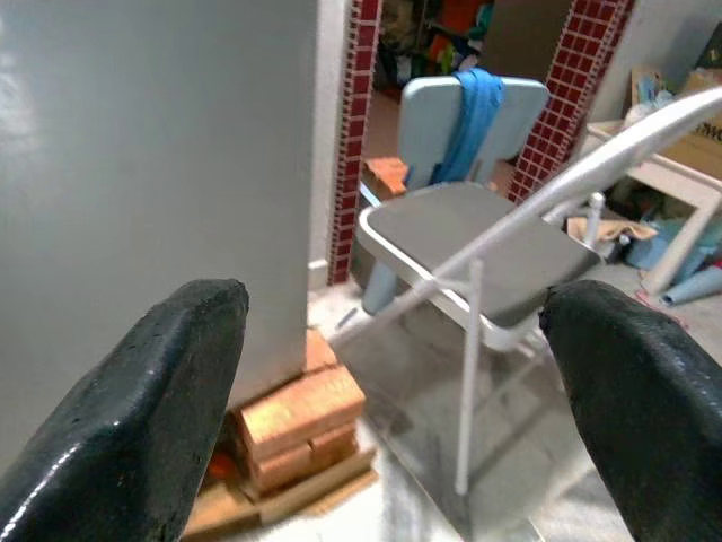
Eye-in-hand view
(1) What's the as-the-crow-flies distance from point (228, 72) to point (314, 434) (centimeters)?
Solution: around 58.8 centimeters
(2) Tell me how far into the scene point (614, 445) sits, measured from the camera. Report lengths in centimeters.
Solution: around 7.7 centimeters
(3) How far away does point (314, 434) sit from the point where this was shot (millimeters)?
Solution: around 781 millimeters
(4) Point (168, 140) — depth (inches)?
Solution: around 17.5 inches
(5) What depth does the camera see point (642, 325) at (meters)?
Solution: around 0.073 meters
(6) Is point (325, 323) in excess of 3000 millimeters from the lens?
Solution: no
